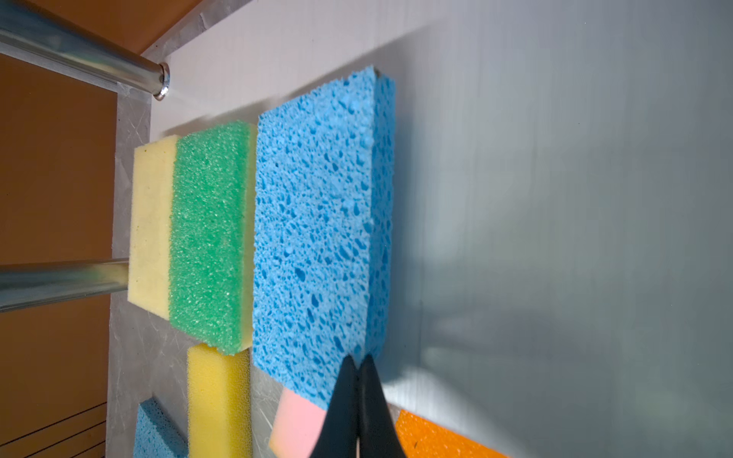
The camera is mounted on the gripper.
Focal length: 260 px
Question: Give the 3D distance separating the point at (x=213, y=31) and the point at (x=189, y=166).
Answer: approximately 10 cm

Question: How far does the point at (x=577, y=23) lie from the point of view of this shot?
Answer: approximately 8 cm

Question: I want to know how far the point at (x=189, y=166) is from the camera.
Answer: approximately 16 cm

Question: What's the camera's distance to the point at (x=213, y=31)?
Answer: approximately 19 cm

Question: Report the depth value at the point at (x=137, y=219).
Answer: approximately 20 cm

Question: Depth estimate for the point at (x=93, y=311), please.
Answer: approximately 50 cm

